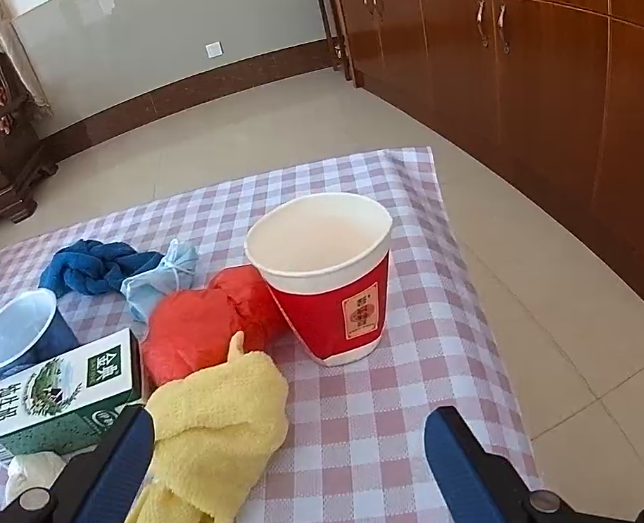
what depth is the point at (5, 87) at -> That's 181.2 cm.
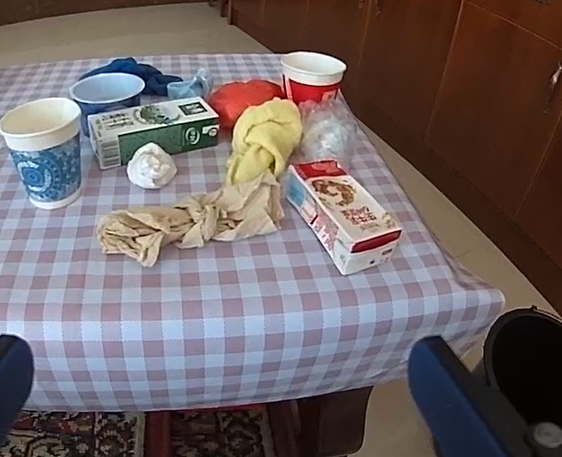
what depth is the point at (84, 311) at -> That's 29.2 cm.
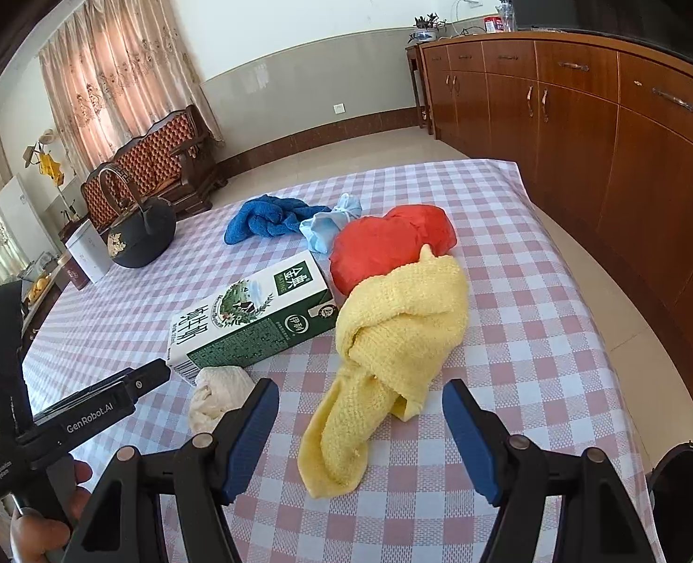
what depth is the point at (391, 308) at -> That's 13.1 cm.
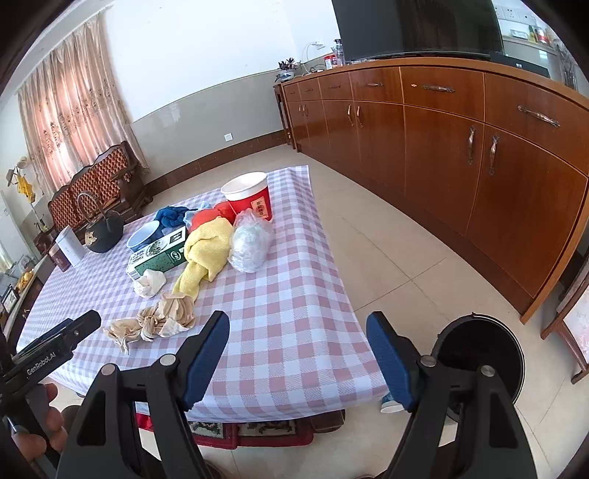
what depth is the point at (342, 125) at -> That's 120.7 cm.
